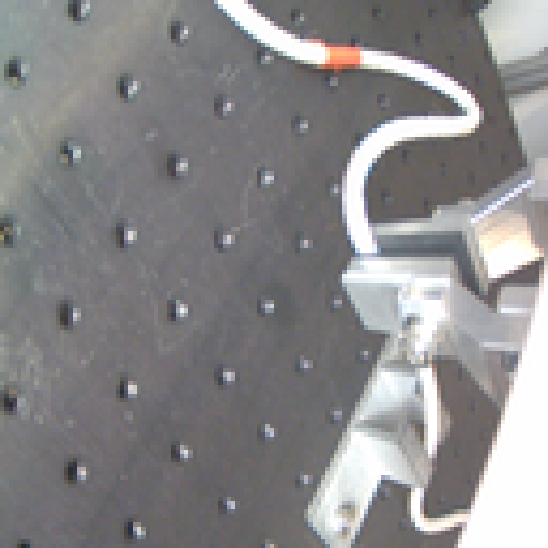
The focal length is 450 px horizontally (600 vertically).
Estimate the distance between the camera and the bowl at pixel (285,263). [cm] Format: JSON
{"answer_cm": null}
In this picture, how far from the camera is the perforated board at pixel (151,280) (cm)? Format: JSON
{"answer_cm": 13.7}
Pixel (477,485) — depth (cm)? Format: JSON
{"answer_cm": 26.1}
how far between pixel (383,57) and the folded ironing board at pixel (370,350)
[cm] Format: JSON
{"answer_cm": null}
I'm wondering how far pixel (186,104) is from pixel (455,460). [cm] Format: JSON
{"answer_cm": 21.1}
